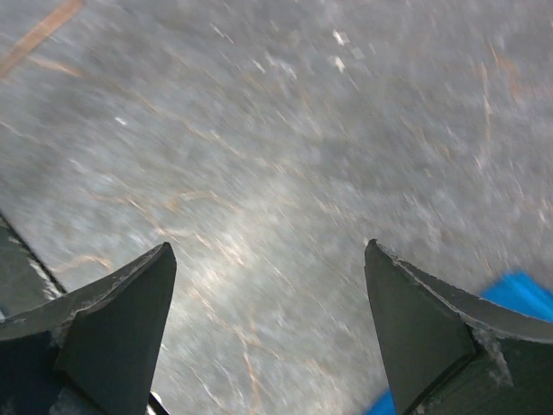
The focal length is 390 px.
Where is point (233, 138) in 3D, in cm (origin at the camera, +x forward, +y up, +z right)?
(35.9, 6.4, -4.0)

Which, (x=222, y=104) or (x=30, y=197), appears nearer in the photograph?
(x=222, y=104)

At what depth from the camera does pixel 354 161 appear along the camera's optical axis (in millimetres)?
329

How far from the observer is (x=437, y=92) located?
1.051ft

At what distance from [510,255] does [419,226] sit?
0.220ft

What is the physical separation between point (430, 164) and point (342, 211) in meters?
0.080

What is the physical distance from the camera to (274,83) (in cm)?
35.7

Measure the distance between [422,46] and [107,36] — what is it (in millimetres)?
318

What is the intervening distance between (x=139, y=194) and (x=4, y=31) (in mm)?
280

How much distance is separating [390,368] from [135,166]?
32.6cm

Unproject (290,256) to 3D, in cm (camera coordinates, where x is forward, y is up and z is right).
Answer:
(33.1, -4.2, 1.2)

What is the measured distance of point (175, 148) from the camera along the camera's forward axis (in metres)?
0.372

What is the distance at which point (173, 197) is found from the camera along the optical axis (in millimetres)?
366

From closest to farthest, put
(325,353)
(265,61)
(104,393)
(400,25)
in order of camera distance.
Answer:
(104,393)
(325,353)
(400,25)
(265,61)

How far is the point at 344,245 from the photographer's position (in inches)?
12.63

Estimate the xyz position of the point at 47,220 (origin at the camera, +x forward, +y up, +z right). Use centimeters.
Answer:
(39.7, -1.3, -23.6)

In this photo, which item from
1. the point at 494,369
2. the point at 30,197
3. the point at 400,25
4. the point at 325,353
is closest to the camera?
the point at 494,369

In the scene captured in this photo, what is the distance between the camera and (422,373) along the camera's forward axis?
0.093 meters

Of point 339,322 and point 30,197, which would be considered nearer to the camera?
point 339,322

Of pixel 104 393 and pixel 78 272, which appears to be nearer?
pixel 104 393

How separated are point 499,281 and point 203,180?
0.256 m

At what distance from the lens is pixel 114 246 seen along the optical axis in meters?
0.374

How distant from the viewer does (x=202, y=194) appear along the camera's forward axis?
1.177 ft
